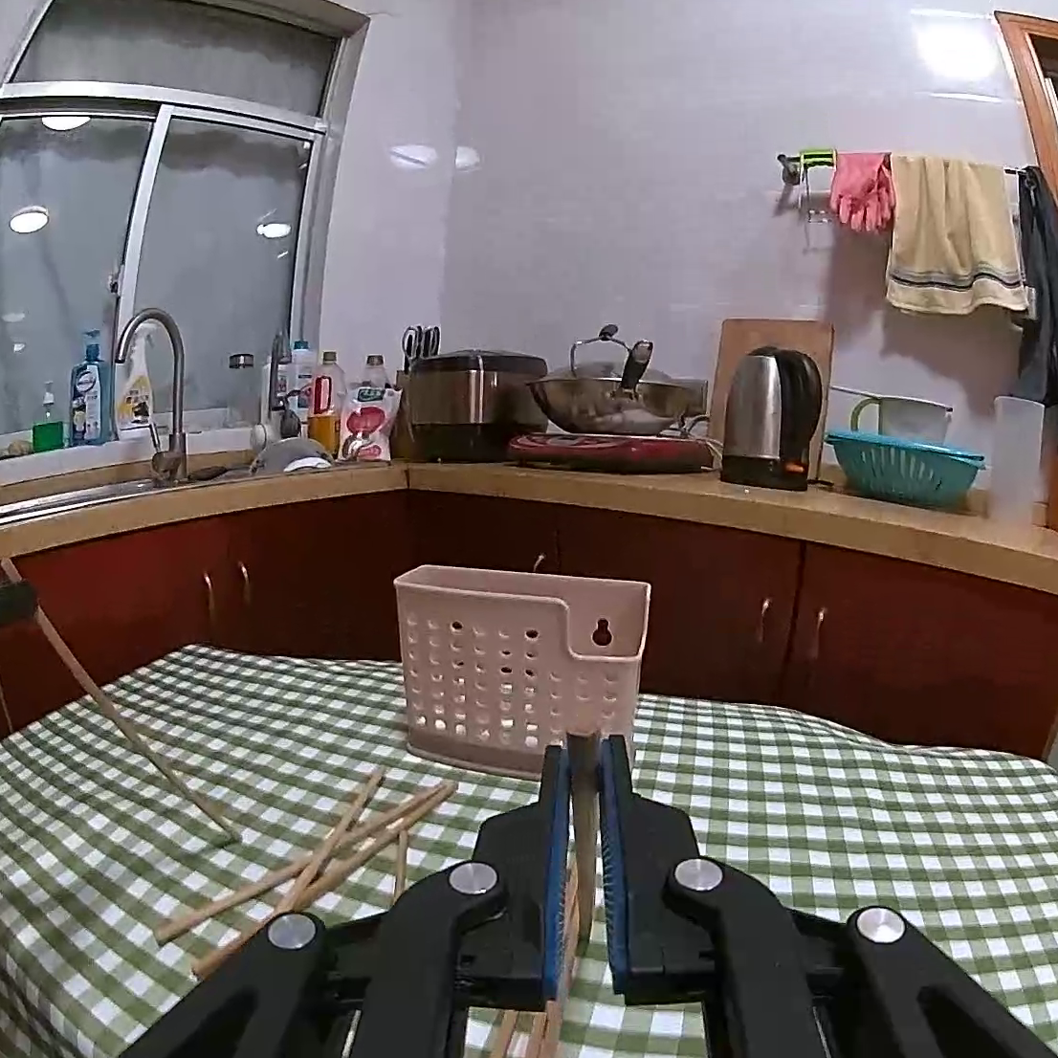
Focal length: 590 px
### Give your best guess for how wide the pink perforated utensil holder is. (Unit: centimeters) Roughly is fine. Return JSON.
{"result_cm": 18}

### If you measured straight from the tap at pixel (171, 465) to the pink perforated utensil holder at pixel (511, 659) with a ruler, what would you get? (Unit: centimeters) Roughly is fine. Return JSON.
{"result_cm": 107}

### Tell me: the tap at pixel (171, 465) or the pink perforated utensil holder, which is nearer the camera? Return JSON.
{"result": "pink perforated utensil holder"}

